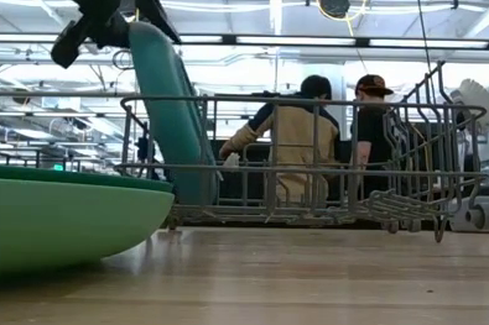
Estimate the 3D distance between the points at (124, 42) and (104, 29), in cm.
2.3
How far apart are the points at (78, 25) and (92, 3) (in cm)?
4.6
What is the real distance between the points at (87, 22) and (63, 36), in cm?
2.9
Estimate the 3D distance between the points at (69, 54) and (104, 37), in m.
0.040
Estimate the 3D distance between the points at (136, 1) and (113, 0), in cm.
3.4
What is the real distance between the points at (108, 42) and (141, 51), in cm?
3.7
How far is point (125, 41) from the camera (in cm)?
42.9
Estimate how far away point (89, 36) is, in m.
0.422
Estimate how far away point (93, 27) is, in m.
0.416
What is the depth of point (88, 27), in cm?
41.2
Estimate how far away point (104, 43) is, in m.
0.421
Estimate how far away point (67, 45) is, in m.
0.415
